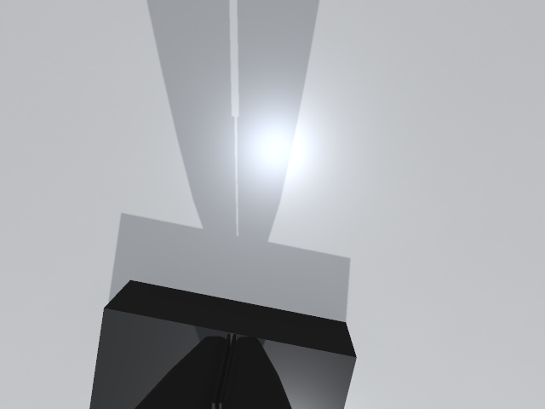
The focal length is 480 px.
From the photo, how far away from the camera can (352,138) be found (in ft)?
0.421

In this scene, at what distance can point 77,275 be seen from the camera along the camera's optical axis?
0.449 ft

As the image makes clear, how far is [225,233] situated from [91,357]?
0.180 ft

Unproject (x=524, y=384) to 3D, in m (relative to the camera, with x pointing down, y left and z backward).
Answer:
(0.052, -0.073, -0.140)

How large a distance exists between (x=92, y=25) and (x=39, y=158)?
0.038 metres

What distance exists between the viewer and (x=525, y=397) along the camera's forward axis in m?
0.140

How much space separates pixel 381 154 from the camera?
0.423 feet

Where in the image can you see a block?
[186,318]

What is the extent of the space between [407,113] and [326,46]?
2.8cm

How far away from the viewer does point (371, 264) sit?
0.134 metres

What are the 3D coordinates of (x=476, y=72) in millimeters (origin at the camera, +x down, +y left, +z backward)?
(-34, -53, -125)

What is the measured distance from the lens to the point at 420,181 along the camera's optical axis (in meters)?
0.130

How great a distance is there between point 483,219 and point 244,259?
0.066 meters

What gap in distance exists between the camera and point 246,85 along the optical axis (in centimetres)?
12.6

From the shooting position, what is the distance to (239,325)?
12.2 cm
